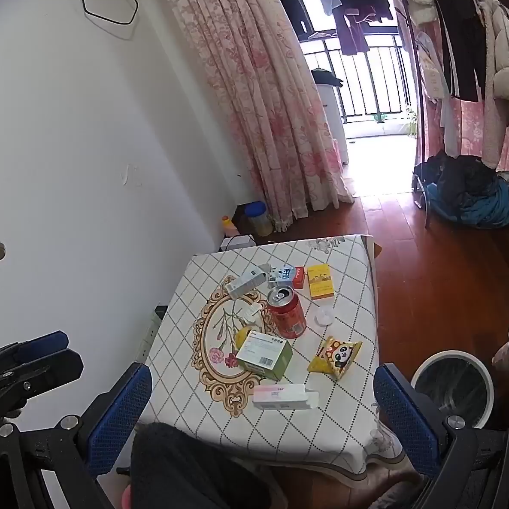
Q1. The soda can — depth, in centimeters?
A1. 50.4cm

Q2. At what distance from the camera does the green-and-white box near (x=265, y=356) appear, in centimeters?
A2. 49.5cm

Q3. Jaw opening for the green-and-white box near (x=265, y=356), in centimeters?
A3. 10.0cm

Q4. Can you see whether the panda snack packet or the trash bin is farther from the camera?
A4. the trash bin

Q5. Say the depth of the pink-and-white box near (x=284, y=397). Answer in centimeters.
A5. 43.9cm

